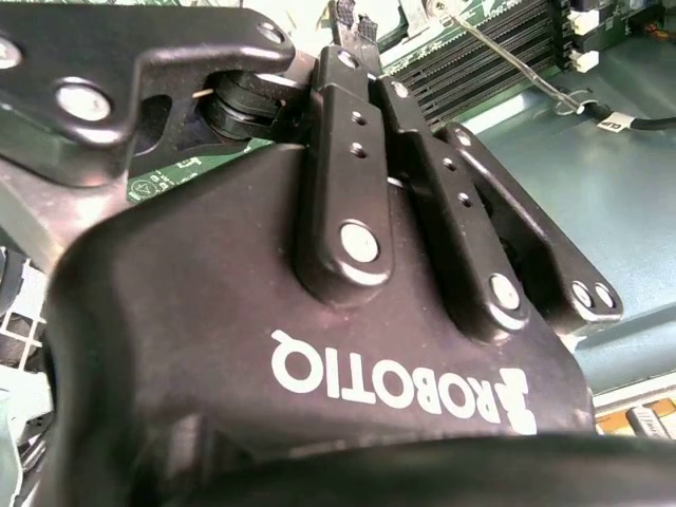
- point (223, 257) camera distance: 6.8 centimeters.
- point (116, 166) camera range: 7.5 centimeters.
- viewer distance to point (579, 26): 17.6 centimeters.
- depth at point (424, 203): 10.0 centimeters.
